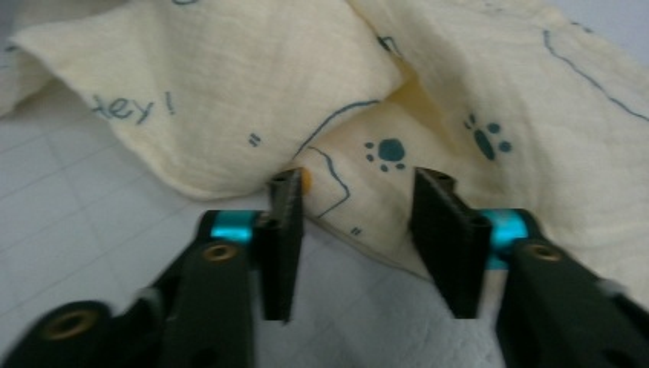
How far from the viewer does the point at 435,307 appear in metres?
0.097

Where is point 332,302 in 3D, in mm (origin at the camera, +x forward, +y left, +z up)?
(96, -3, -34)

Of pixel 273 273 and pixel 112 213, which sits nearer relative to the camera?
pixel 273 273

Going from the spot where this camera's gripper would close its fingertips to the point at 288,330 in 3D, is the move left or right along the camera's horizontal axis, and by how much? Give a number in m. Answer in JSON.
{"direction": "left", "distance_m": 0.019}

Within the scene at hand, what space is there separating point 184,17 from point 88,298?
0.271 ft

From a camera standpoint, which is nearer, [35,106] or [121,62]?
[121,62]

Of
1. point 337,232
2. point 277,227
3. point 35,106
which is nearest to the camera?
point 277,227

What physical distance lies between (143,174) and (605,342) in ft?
0.388

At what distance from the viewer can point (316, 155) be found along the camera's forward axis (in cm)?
10.2

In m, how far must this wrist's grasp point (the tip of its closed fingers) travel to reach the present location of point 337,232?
0.021

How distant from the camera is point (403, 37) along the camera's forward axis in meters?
0.106

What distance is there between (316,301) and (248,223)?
0.117 ft

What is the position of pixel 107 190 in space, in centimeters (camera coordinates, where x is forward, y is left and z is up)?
(11.0, 7.2, -0.2)

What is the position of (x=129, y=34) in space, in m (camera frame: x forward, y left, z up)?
(0.095, 0.056, 0.044)

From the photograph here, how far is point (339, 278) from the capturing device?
9.9 centimetres

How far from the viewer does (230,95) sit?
9.1cm

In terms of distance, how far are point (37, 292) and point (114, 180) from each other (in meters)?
0.038

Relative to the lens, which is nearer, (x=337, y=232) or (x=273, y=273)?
(x=273, y=273)

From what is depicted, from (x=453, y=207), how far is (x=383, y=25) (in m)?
0.065

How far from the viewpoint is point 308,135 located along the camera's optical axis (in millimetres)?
96

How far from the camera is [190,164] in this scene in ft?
0.310

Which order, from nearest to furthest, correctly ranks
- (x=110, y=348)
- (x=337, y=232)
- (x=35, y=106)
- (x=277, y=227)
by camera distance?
(x=110, y=348) → (x=277, y=227) → (x=337, y=232) → (x=35, y=106)

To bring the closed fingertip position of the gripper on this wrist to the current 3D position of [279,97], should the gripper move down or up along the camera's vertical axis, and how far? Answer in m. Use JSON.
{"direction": "up", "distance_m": 0.033}

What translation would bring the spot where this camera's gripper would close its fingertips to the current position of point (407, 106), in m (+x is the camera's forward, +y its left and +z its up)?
(0.006, -0.021, 0.036)

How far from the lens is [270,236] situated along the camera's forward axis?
71 mm

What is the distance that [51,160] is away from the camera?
0.115 metres

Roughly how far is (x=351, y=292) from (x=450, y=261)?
0.108ft
